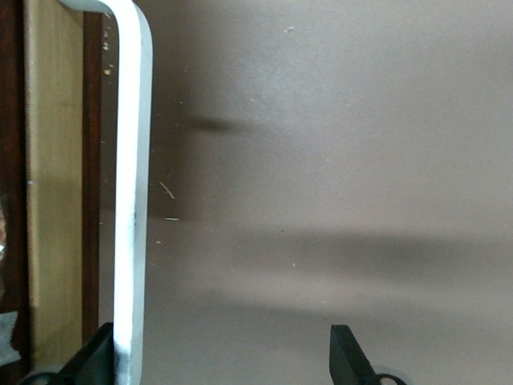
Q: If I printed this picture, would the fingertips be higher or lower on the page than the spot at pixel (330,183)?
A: Lower
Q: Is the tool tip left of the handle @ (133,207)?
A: No
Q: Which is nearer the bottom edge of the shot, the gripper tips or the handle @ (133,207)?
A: The gripper tips
